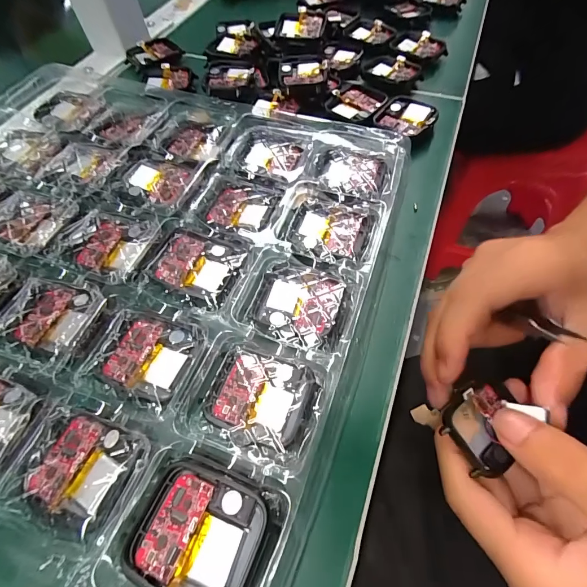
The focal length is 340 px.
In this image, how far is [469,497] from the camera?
15.5cm

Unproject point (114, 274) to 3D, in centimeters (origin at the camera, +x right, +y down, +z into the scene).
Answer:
(-9.0, -0.9, 17.4)

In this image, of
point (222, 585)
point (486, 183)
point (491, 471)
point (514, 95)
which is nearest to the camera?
point (222, 585)

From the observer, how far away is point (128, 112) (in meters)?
0.26

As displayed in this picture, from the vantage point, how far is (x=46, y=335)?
17.2cm

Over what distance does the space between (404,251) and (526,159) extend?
2.403 feet

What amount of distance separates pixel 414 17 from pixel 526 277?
1.015 feet

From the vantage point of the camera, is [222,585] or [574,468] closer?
[222,585]

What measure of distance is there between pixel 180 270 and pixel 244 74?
181 millimetres

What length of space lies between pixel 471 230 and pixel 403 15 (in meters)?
0.91

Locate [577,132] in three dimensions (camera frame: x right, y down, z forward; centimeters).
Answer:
(56.7, -32.0, 67.8)

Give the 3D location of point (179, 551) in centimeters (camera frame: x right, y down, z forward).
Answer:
(-3.8, 8.6, 11.3)

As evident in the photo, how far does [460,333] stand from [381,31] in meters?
0.30

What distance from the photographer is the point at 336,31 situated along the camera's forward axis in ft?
1.05

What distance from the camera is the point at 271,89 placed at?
0.27 meters

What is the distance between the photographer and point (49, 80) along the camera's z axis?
0.870ft

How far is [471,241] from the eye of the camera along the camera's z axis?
3.621ft

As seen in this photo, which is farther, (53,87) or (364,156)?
(53,87)

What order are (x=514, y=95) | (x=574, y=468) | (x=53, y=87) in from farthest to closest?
(x=514, y=95), (x=53, y=87), (x=574, y=468)

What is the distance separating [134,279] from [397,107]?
0.713ft

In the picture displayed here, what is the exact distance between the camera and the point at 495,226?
1.10 meters

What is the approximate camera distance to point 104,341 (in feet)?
0.52

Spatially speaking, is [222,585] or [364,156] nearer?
[222,585]
